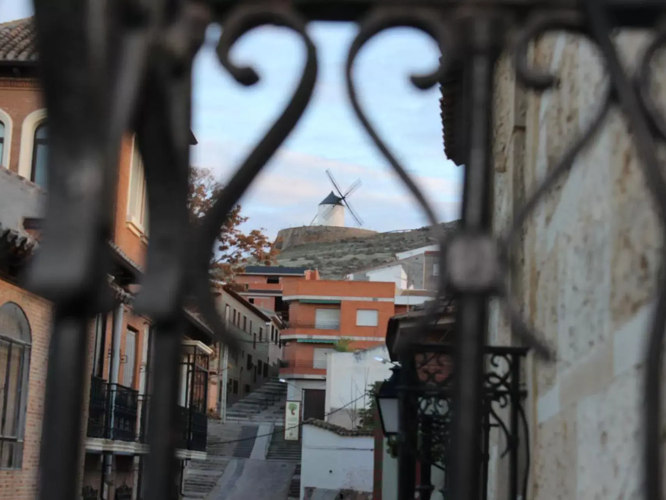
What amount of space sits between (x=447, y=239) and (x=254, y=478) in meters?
37.3

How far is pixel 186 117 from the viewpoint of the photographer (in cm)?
167

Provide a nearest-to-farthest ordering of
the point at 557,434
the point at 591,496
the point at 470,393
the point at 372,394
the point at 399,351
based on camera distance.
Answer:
the point at 470,393, the point at 399,351, the point at 591,496, the point at 557,434, the point at 372,394

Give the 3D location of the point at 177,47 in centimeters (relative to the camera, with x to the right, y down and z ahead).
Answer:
(-26, -34, 166)

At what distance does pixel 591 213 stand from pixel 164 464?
247 centimetres

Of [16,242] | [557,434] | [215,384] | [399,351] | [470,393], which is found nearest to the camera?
[470,393]

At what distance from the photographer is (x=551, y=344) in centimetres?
442

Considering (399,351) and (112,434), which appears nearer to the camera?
(399,351)

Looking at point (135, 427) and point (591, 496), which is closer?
point (591, 496)

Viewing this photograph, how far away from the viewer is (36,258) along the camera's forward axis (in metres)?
1.47

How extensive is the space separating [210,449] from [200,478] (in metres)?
4.79

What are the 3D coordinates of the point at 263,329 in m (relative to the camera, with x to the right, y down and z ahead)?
(-4.34, 4.96, 62.94)

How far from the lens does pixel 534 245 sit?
5336mm

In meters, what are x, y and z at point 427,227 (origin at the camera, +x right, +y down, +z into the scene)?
(0.16, -0.04, 1.67)

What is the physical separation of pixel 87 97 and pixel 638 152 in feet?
2.98

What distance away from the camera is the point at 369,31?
1717 millimetres

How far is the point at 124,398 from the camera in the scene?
19.9m

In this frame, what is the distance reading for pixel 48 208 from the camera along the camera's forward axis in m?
1.49

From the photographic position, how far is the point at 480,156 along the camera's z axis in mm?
1653

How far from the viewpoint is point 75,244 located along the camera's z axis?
1.46m

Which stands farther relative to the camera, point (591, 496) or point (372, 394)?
point (372, 394)

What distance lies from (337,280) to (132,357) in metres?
30.4

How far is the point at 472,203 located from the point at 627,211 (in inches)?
62.4
